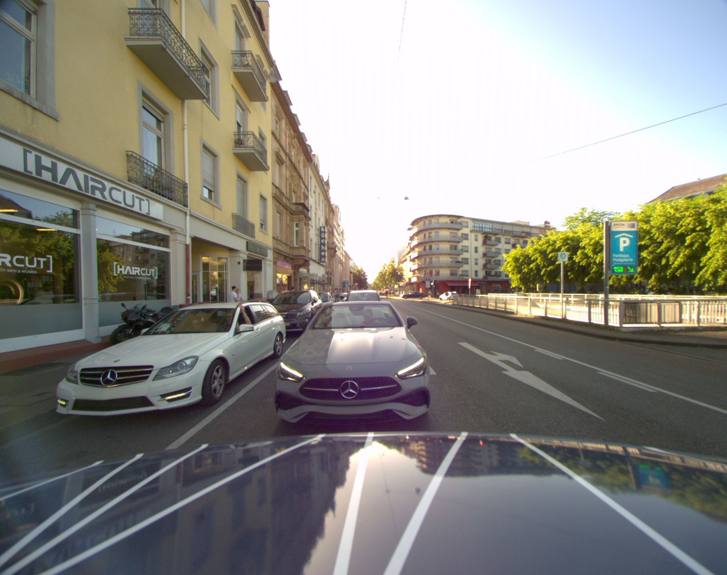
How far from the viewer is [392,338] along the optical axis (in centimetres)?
402

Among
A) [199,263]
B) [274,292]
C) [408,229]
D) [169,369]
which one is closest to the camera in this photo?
[169,369]

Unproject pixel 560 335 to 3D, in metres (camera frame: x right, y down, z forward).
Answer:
(7.57, 1.82, 10.30)

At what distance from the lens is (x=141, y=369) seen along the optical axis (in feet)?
11.6

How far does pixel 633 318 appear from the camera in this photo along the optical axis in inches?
360

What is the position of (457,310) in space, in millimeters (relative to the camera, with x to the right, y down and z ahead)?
(7578, 1869, 21788)

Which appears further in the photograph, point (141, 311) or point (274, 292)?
point (274, 292)

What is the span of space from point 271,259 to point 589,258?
89.0 ft

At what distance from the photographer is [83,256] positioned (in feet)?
22.5

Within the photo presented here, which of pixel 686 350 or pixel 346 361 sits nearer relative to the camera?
pixel 346 361

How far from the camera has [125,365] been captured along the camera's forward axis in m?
3.65

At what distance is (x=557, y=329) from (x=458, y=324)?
3.96 metres

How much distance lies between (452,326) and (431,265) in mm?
49312

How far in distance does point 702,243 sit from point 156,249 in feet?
91.3

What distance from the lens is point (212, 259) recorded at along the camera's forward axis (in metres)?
13.8

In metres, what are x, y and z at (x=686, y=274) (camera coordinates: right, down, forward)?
(20.78, -0.80, 17.16)

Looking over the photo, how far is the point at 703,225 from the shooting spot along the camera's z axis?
52.4 feet

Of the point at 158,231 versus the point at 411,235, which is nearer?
the point at 158,231

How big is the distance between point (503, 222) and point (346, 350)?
7431cm

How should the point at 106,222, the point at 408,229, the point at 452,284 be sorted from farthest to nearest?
the point at 408,229
the point at 452,284
the point at 106,222

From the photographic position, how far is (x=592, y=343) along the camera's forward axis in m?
8.61

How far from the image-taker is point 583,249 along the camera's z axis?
24957 millimetres

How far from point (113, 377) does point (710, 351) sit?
12.6 metres
